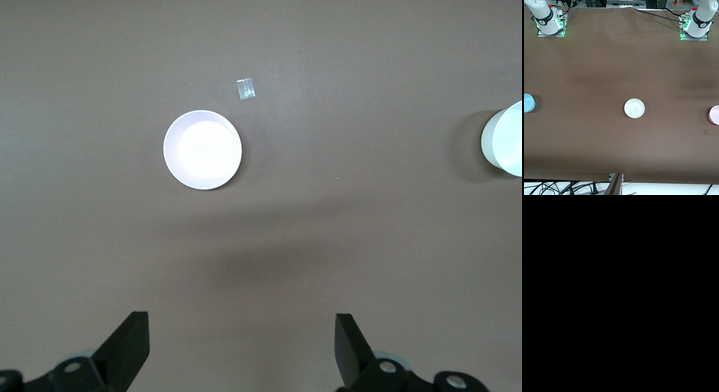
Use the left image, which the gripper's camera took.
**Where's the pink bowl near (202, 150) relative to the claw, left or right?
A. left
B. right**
A.

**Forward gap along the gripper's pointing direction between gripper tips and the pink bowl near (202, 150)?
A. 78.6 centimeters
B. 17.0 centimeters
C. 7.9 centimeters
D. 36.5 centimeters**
D.

